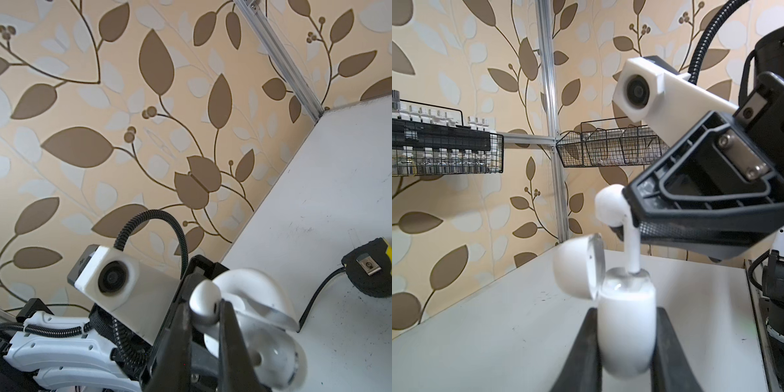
Relative to the camera, the glossy white oval charging case at (626, 326) sits at a depth of 66 millimeters.
Relative to the camera, the rounded lid at (575, 268) sits at a depth of 80 millimeters.
Relative to the camera, the small white stemmed earbud at (609, 203) sits at a depth of 86 millimeters.
Relative to the camera, the surface at (499, 319) sits at a depth of 549 millimeters.
